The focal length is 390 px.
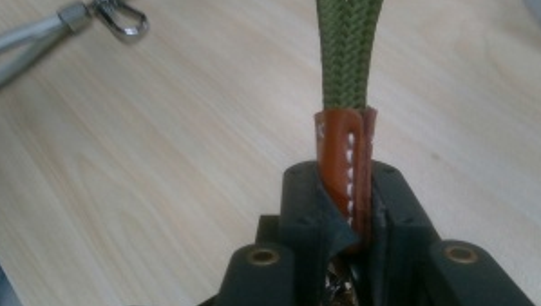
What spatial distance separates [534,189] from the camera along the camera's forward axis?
0.158 metres

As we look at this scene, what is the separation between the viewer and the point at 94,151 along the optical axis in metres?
0.234

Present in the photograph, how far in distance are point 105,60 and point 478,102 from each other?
0.727 ft

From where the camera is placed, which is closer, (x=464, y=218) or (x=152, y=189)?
(x=464, y=218)

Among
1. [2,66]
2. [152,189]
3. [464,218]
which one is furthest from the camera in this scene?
[2,66]

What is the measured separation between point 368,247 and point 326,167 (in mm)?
20

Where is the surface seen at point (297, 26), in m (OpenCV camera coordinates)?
(0.016, -0.073, 0.228)

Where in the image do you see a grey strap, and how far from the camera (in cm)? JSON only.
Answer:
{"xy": [46, 26], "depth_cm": 27.4}

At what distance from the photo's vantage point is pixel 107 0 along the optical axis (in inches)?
10.74

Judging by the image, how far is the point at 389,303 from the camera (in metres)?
0.073

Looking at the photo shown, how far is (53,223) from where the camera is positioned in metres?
0.222

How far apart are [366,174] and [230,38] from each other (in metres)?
0.181

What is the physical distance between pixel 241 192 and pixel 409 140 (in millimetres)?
85

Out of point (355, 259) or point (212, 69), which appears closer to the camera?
point (355, 259)

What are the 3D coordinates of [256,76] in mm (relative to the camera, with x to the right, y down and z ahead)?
(-7, -42, 222)

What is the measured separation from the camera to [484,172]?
0.166 meters

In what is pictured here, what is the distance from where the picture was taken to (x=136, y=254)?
0.200m

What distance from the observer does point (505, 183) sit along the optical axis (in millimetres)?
162
